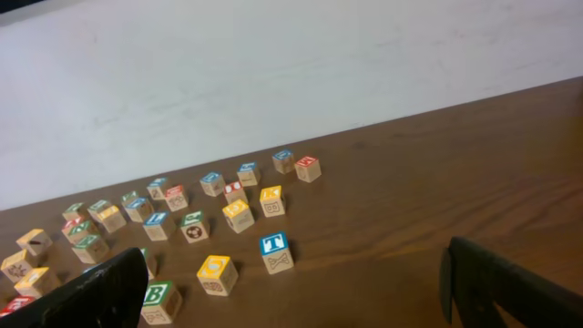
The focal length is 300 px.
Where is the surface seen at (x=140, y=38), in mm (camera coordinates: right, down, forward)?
(-271, -227, 537)

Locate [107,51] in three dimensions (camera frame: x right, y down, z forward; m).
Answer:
(-0.338, -0.208, 0.547)

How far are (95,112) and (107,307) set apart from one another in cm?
64.8

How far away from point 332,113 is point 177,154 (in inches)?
13.64

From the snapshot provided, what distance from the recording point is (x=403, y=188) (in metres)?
0.409

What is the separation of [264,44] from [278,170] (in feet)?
0.769

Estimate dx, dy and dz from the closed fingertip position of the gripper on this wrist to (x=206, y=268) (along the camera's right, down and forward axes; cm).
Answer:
(-9.0, 8.1, 22.9)

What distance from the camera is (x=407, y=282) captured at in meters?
0.282

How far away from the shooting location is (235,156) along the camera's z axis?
644 millimetres

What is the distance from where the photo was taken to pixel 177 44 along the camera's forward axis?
0.542m

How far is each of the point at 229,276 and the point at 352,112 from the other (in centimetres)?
41.0

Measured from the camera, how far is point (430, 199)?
0.377 meters

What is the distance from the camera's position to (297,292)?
30.5 cm

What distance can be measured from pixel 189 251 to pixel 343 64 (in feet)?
1.383

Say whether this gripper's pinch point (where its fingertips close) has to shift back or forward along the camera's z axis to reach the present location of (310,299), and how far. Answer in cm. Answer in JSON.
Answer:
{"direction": "forward", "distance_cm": 19.9}

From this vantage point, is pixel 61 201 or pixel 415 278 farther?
pixel 61 201

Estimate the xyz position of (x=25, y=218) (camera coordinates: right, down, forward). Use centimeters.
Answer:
(-57.1, 12.0, 63.3)

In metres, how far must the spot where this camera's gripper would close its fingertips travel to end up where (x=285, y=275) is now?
0.248

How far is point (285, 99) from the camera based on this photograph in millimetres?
591

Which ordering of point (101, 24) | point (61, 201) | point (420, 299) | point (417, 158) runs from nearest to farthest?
point (420, 299)
point (417, 158)
point (101, 24)
point (61, 201)

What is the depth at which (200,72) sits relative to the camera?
56.6cm

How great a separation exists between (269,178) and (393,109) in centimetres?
29.3

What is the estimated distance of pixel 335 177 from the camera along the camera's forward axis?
0.477 metres

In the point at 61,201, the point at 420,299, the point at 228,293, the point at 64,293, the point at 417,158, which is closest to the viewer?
the point at 64,293

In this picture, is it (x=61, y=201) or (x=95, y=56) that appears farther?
(x=61, y=201)

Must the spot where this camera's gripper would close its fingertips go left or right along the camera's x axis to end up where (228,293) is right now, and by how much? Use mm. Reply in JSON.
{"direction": "left", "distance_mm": 66}

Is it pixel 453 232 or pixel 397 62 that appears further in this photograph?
pixel 397 62
